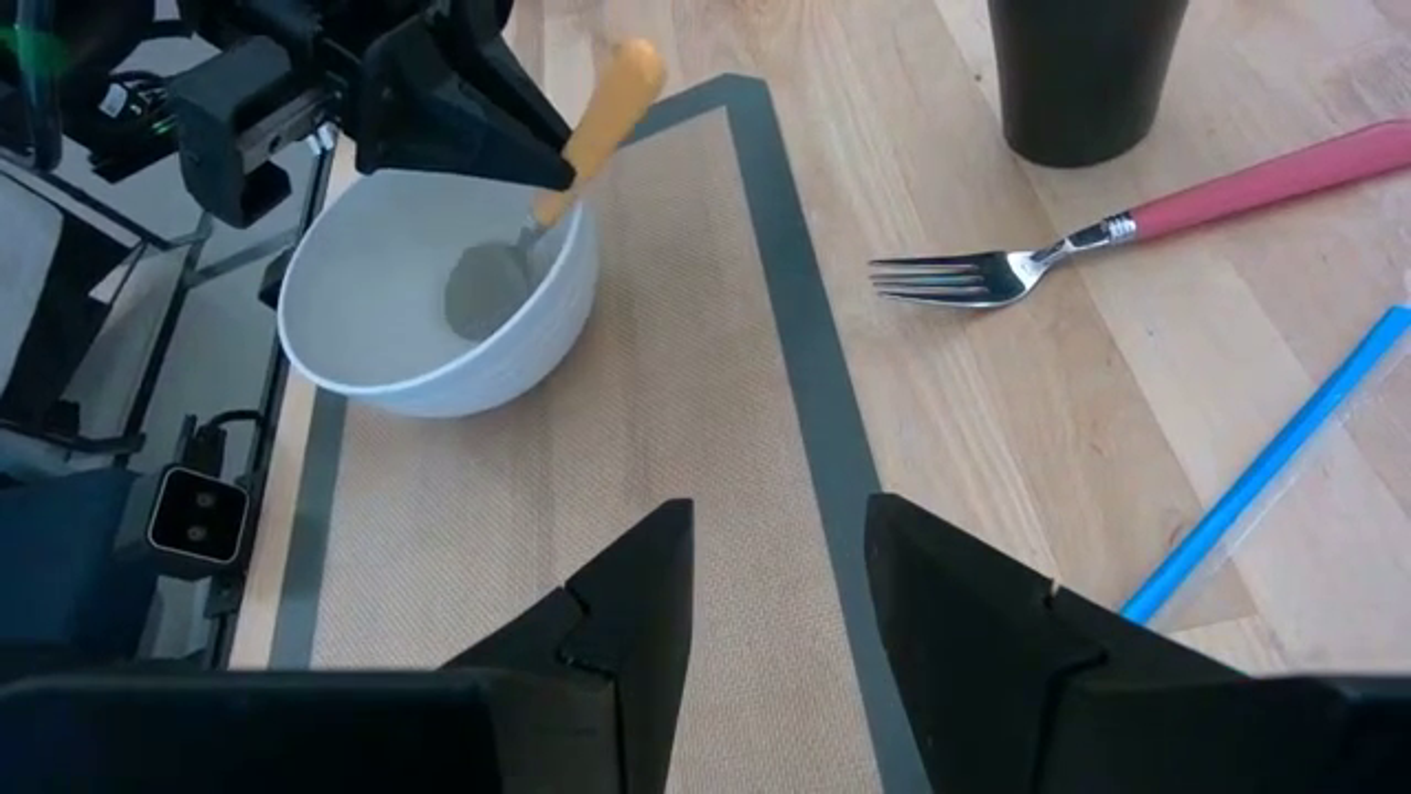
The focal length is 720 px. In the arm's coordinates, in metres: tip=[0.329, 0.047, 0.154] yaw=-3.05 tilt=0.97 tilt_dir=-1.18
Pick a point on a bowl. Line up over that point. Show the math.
Bowl: at (431, 309)
Where the gripper would land: (932, 688)
Error right in the picture: about -0.226 m
Error up in the picture: about 0.203 m
Picture right, in the arm's axes = (cos(yaw), sin(yaw)) = (cos(-3.05), sin(-3.05)) = (-0.996, -0.091)
Picture up, in the arm's axes = (-sin(yaw), cos(yaw)) = (0.091, -0.996)
Move = error right * picture right + error up * picture up = -0.226 * (-0.996, -0.091) + 0.203 * (0.091, -0.996) = (0.244, -0.182) m
Target = tip + move = (0.329, 0.047) + (0.244, -0.182) = (0.573, -0.135) m
Length of the move = sqrt(0.244^2 + (-0.182)^2) = 0.304 m
Already lined up (within 0.02 m)? 0.304 >= 0.02, so no
